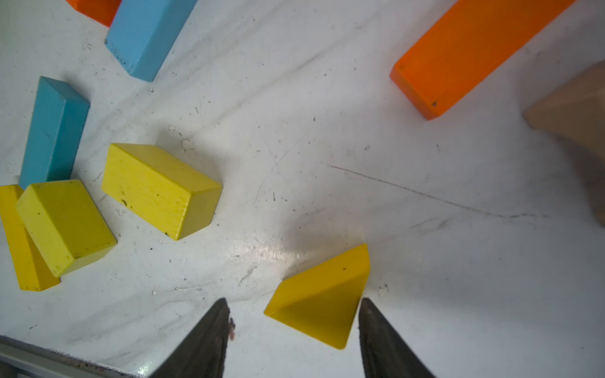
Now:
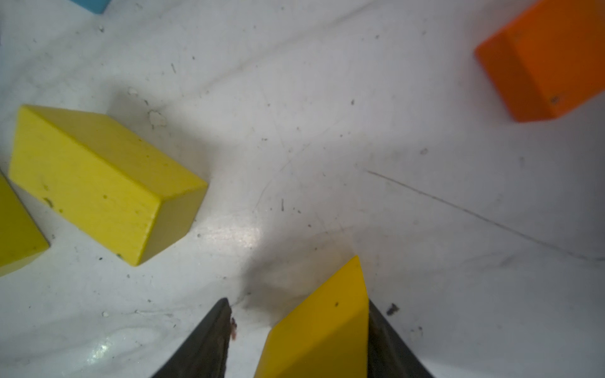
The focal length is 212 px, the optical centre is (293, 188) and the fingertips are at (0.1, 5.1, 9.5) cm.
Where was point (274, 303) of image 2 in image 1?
[275, 273]
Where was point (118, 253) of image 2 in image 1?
[165, 231]
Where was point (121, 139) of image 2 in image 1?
[165, 160]
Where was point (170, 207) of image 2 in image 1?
[198, 199]
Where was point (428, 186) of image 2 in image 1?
[374, 173]
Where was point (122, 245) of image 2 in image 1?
[168, 226]
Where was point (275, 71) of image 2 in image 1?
[262, 104]
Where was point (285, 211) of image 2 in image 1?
[276, 200]
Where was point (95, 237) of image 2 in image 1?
[151, 222]
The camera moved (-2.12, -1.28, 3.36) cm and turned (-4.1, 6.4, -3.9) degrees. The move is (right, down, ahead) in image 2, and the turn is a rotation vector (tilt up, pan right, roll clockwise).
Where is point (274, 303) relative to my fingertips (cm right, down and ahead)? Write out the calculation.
Same point in image 1: (275, 273)
Lens distortion: small
Corrected for the turn = (275, 273) rotated by (4.1, -6.4, 3.9) degrees = (246, 255)
Disparity in y = 255 - 303 = -48 px
Pixels from centre = 255 - 188 = 67 px
Depth = (focal length · move down - pixels from centre · move ahead) / disparity = (212 · (-1.28) - 67 · 3.36) / (-48) = (-271.36 - 225.12) / (-48) = -496.48 / (-48) = 10.3 cm
Right of the camera ≈ -0.9 cm
Down from the camera ≈ 5.2 cm
From the fingertips = (right, down, depth) - fingertips = (-0.9, 5.2, 10.3) - (0.1, 5.1, 9.5) = (-1.0, 0.1, 0.8) cm
Is that point where the fingertips would close? maybe
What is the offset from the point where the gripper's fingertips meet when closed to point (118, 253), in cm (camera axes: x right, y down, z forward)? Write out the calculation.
Same point in image 1: (165, 231)
Lens distortion: small
Corrected for the turn = (165, 231) rotated by (4.1, -6.4, 3.9) degrees = (130, 208)
Disparity in y = 208 - 253 = -45 px
Pixels from centre = 208 - 188 = 20 px
Depth = (focal length · move down - pixels from centre · move ahead) / disparity = (212 · (-1.28) - 20 · 3.36) / (-45) = (-271.36 - 67.2) / (-45) = -338.56 / (-45) = 7.5 cm
Right of the camera ≈ -6.2 cm
Down from the camera ≈ 2.1 cm
From the fingertips = (right, down, depth) - fingertips = (-6.2, 2.1, 7.5) - (0.1, 5.1, 9.5) = (-6.3, -3.0, -2.0) cm
Is that point where the fingertips would close? no
